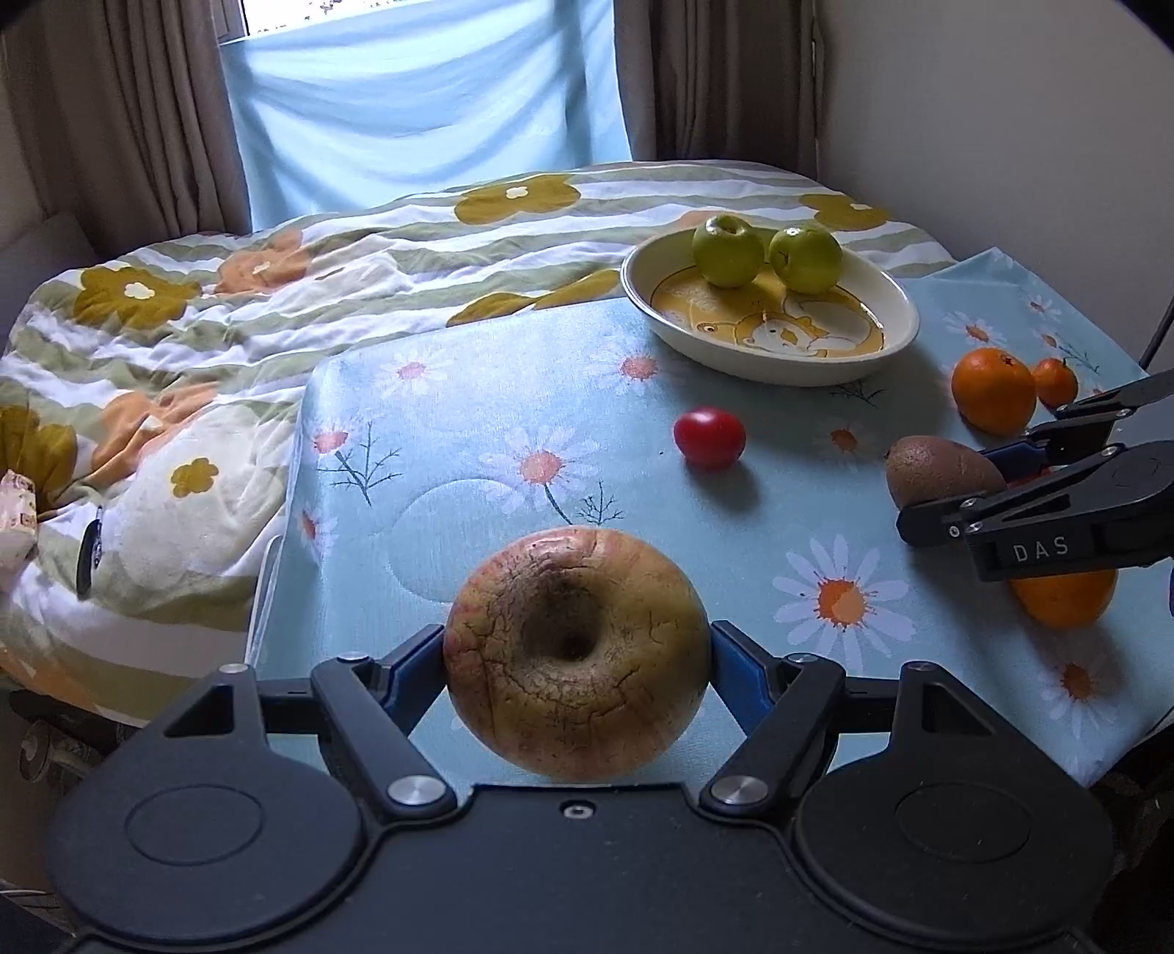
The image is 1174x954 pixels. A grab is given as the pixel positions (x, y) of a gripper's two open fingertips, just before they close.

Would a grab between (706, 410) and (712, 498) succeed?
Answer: Yes

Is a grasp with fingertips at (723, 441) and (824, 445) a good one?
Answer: No

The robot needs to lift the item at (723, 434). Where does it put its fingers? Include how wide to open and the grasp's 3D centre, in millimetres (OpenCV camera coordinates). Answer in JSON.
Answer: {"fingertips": [[661, 455], [748, 437]], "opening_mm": 46, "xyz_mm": [63, -30, 260]}

